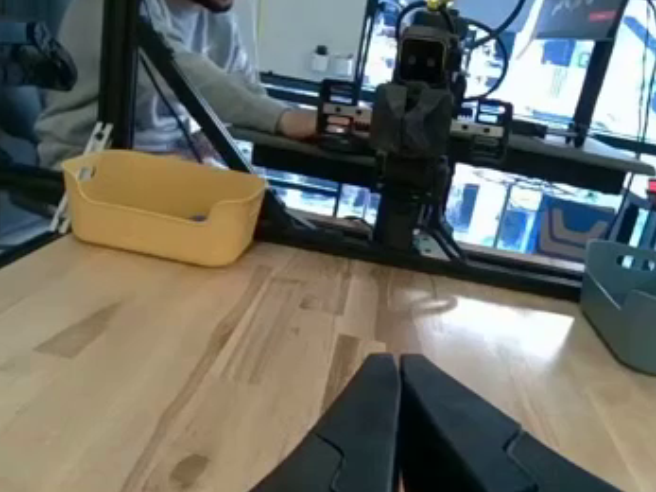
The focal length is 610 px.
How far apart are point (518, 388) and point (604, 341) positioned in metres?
0.188

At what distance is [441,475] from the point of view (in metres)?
0.072

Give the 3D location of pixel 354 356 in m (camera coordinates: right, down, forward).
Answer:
(0.023, 0.094, 0.517)

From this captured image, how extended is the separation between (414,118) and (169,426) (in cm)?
33.9

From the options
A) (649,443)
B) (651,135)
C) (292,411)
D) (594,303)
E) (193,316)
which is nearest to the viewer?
(292,411)

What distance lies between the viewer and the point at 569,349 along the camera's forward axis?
1.989ft

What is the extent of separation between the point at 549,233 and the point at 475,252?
2.869 m

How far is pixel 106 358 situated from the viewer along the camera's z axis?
1.478ft

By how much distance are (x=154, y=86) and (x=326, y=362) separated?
1.460 ft

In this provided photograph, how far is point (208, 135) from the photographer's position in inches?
29.57

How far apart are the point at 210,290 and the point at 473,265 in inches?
13.18

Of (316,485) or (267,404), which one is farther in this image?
(267,404)

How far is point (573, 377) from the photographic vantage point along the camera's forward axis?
54.6 cm

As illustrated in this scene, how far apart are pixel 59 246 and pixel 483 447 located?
644mm

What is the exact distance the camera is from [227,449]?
0.374m

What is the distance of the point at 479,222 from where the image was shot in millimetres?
3589

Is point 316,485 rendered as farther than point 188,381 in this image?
No

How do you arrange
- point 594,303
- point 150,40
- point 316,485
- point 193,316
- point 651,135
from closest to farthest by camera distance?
point 316,485, point 193,316, point 594,303, point 150,40, point 651,135

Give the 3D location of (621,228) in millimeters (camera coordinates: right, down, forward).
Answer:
(1254, -76, 2604)

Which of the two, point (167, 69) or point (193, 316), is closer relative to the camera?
point (193, 316)

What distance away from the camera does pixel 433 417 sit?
7.9 centimetres

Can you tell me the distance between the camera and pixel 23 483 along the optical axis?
31.9 centimetres

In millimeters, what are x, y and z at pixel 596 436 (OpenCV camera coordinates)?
(204, 144, 456)
